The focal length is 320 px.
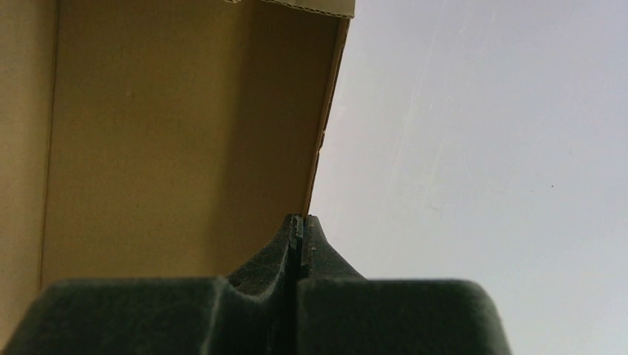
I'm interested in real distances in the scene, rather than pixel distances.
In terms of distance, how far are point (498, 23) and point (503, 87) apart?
102mm

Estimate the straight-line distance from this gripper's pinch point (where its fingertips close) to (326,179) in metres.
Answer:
0.454

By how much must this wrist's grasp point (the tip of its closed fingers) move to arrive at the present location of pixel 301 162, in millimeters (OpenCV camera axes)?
(-2, -28, 19)

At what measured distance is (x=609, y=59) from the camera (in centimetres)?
50.1

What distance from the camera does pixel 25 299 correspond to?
0.167 m

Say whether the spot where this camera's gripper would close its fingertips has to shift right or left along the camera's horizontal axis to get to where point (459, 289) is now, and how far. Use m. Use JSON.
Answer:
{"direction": "right", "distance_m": 0.020}

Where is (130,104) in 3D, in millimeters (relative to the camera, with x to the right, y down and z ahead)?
(-94, -38, 162)

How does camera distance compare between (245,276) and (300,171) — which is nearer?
(245,276)

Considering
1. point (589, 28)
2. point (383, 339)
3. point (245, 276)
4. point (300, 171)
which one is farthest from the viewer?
point (589, 28)

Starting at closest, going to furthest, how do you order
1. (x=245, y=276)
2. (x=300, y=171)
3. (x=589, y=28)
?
(x=245, y=276), (x=300, y=171), (x=589, y=28)

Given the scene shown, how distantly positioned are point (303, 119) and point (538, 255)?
59.8 cm

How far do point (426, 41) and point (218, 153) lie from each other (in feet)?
1.576

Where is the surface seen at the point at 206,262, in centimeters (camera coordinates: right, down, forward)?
(-6.2, 4.8, 18.2)

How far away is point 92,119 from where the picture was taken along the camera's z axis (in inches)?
6.30

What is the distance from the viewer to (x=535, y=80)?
20.36 inches

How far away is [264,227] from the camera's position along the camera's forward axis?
0.176m

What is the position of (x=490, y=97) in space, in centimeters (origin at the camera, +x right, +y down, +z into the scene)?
(29.1, -13.7, 53.1)

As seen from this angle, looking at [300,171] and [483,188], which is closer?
[300,171]

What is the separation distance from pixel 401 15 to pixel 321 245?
21.22 inches

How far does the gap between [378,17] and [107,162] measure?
50.2cm

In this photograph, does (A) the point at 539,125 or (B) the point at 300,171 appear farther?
(A) the point at 539,125

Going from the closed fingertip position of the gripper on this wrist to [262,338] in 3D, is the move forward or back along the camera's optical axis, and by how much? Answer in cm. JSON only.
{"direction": "back", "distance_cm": 9.5}

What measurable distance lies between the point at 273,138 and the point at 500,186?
518 millimetres

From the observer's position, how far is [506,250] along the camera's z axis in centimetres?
57.6

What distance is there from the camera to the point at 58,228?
17.1cm

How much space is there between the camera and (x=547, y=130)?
0.529 meters

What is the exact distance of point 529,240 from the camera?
568mm
